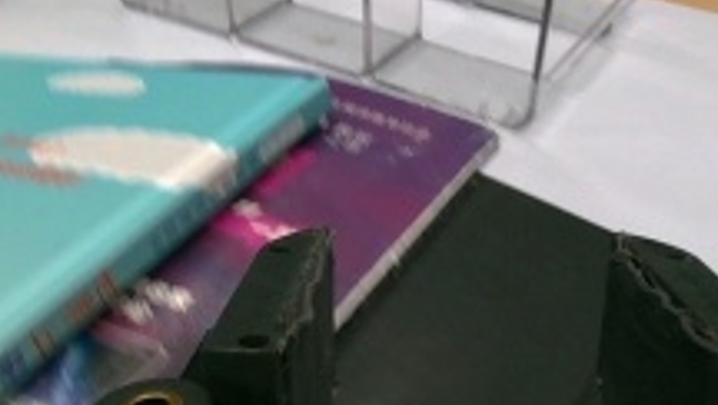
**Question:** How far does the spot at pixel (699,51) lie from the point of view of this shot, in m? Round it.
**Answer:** Estimated at 0.36 m.

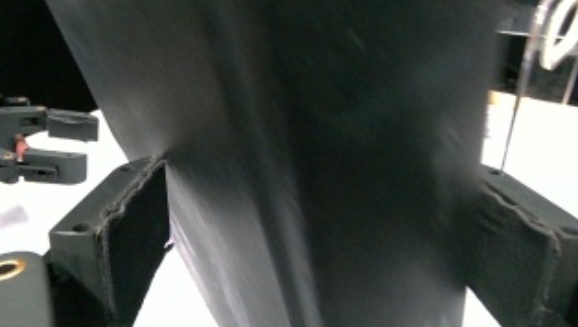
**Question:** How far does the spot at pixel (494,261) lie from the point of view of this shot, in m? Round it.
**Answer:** Estimated at 0.08 m.

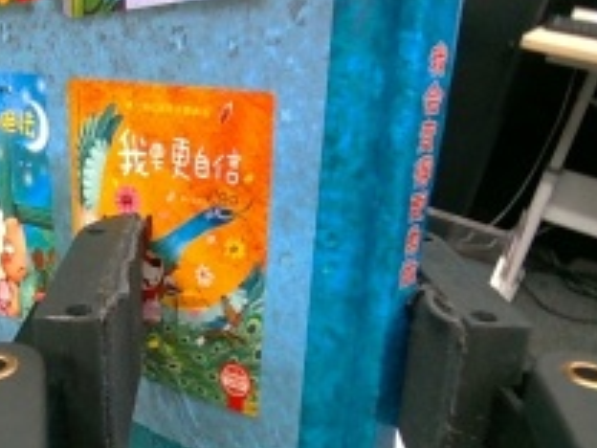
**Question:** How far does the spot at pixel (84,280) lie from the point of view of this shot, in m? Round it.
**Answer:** Estimated at 0.08 m.

